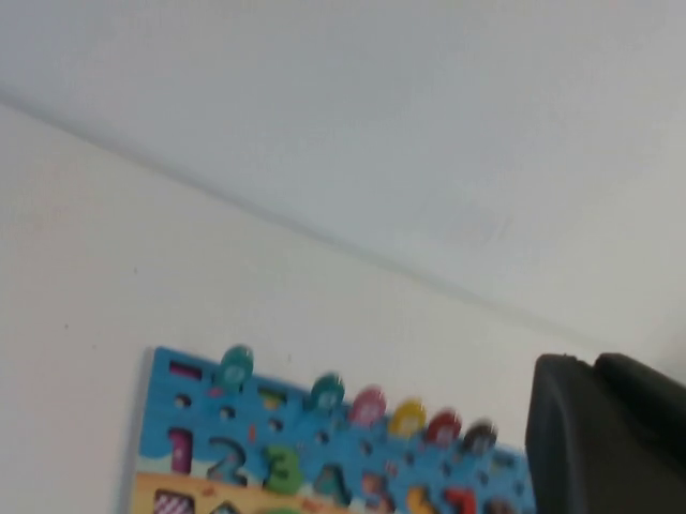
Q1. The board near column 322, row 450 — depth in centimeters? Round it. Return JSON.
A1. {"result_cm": 47}

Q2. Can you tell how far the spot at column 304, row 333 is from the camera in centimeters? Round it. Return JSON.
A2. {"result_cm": 60}

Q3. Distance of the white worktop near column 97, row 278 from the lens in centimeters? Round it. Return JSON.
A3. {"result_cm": 51}

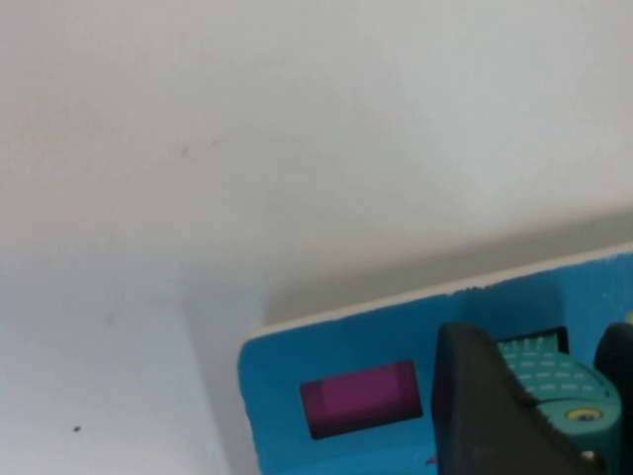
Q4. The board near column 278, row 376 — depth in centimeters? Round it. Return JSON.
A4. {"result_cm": 12}

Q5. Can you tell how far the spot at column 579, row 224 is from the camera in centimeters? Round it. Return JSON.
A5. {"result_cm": 12}

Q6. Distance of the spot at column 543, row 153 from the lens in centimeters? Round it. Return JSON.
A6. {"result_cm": 12}

